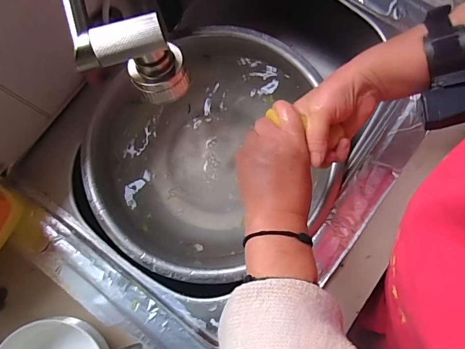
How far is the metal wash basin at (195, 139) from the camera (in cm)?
54.5
